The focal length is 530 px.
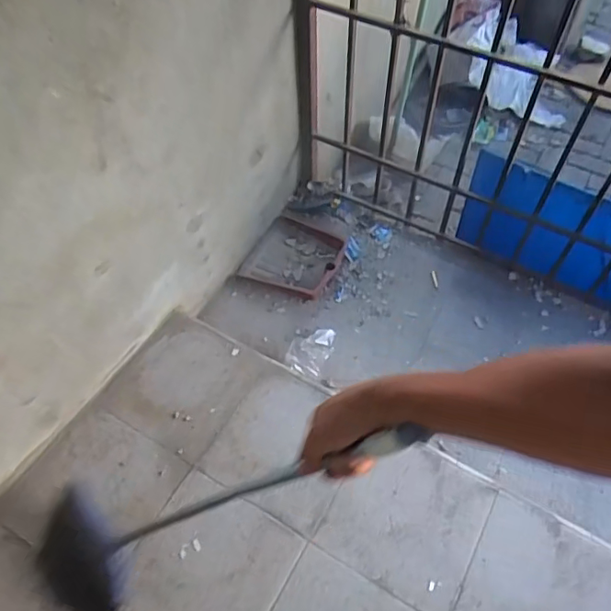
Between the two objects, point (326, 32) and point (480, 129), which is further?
point (480, 129)

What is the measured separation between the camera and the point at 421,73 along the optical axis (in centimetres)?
220.2

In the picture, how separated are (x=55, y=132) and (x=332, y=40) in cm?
76.7

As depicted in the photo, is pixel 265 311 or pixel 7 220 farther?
pixel 265 311

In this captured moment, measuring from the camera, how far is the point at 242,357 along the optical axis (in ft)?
4.295

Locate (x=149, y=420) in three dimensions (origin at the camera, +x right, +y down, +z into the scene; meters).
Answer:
(-0.362, 0.266, 1.223)

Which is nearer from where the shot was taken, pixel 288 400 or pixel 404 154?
pixel 288 400

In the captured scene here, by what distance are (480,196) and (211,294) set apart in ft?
2.629

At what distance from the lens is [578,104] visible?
2.435 metres

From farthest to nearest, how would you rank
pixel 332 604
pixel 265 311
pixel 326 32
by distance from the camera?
pixel 265 311, pixel 326 32, pixel 332 604

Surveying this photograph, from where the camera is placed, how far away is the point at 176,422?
1.226 m

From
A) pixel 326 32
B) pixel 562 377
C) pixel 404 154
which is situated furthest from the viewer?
pixel 404 154

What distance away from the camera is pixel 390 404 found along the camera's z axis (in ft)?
1.528

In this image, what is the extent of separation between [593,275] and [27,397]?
55.79 inches

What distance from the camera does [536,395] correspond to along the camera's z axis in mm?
363

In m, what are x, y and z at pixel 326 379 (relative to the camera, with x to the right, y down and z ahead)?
(0.057, 0.199, 1.425)

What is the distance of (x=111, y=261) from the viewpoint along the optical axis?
1084 mm

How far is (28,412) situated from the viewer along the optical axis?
1.080 metres

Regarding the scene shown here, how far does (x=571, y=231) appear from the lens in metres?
1.357

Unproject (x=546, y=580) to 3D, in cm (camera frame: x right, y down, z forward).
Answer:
(48.2, 55.0, 104.6)

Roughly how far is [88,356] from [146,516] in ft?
1.204

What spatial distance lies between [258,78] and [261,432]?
33.10 inches

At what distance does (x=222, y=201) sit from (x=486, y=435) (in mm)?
1113
